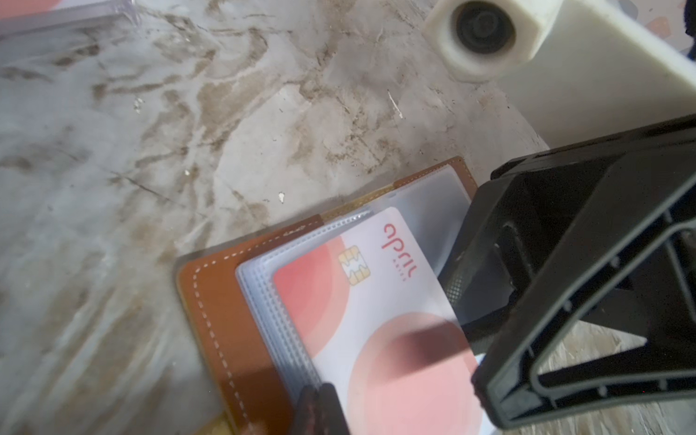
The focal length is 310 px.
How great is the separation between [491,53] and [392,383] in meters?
0.108

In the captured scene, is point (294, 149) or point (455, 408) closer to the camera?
point (455, 408)

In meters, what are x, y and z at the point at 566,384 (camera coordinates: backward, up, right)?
(-0.089, -0.042, 0.057)

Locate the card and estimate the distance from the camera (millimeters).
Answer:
(388, 329), 108 millimeters

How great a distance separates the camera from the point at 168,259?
92mm

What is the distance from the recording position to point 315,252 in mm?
106

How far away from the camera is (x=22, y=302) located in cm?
6.9

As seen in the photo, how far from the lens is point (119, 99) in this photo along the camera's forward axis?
10.1cm

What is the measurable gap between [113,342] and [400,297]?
3.46 inches

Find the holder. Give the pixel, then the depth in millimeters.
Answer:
(224,310), 92 millimeters

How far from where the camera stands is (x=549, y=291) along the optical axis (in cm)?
8.8

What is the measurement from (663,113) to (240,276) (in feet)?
0.472

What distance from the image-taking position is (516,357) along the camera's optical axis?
0.277 feet

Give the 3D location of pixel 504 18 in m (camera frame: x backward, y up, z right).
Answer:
(-0.102, 0.056, 0.046)

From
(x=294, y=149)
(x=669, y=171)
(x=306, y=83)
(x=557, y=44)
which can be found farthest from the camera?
(x=306, y=83)

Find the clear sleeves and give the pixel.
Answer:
(262,301)

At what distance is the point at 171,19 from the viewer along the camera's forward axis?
12.5 centimetres

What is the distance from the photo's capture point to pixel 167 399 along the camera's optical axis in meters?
0.080

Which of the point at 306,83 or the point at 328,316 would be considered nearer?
the point at 328,316

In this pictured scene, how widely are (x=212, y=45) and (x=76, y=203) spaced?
3.32 inches
